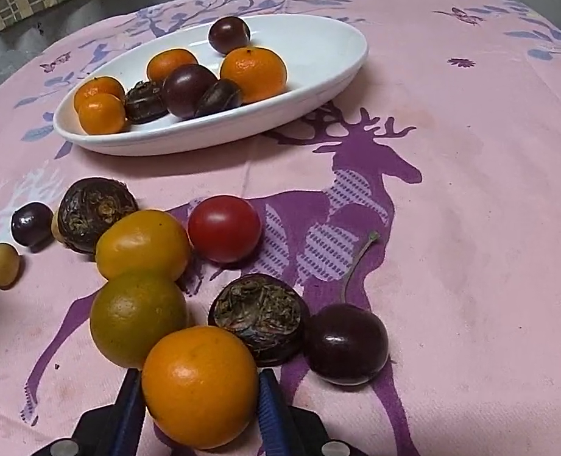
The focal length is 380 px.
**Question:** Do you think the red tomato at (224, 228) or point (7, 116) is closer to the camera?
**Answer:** It looks like the red tomato at (224, 228) is nearer.

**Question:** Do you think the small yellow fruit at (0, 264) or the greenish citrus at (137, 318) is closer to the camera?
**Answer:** It looks like the greenish citrus is nearer.

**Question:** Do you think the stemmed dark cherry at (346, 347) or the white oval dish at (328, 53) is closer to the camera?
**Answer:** It looks like the stemmed dark cherry is nearer.

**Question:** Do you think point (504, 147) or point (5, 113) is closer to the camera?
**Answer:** It looks like point (504, 147) is nearer.

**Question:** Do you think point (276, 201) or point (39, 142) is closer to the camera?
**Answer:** It looks like point (276, 201) is nearer.

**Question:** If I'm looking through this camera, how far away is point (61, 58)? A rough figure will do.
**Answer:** 51 centimeters.

